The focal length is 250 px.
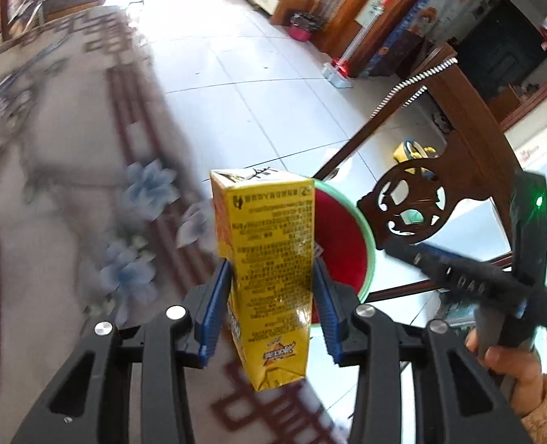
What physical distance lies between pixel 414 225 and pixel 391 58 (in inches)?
92.18

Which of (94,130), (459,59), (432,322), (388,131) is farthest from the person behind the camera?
(459,59)

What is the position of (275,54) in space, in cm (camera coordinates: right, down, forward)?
(1.8, -130.0, 164.1)

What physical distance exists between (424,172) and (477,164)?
0.370ft

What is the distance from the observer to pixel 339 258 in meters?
0.46

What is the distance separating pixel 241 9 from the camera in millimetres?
1812

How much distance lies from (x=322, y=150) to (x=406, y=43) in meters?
1.67

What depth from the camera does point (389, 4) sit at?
1.17 meters

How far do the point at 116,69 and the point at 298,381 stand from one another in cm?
44.6

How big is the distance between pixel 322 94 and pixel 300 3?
3.720 feet

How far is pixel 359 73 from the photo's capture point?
188.5cm

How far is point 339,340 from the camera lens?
0.239 feet

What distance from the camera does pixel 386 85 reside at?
2.15 meters

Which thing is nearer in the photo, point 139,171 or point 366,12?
point 139,171

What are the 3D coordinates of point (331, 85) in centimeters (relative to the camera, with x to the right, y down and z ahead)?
(46.4, -106.3, 172.7)

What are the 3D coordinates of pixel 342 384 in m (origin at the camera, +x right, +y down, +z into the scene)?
(0.318, 0.760, 0.954)

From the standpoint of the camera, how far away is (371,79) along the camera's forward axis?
206.1 cm

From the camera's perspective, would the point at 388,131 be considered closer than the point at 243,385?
No

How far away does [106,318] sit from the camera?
0.561 ft

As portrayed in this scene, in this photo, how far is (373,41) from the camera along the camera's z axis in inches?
59.27

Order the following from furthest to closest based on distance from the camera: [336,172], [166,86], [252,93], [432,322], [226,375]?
1. [252,93]
2. [166,86]
3. [336,172]
4. [226,375]
5. [432,322]

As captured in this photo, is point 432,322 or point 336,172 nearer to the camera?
point 432,322

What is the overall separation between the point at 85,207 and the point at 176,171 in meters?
0.10
